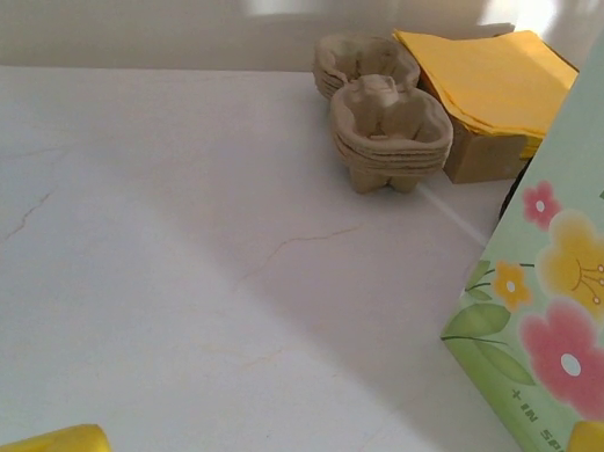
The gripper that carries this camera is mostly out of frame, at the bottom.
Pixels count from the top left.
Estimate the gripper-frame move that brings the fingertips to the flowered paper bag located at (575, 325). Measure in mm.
Right by 118 mm, down by 45 mm and forward by 121 mm.

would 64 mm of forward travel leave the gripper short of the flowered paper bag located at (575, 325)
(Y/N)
Y.

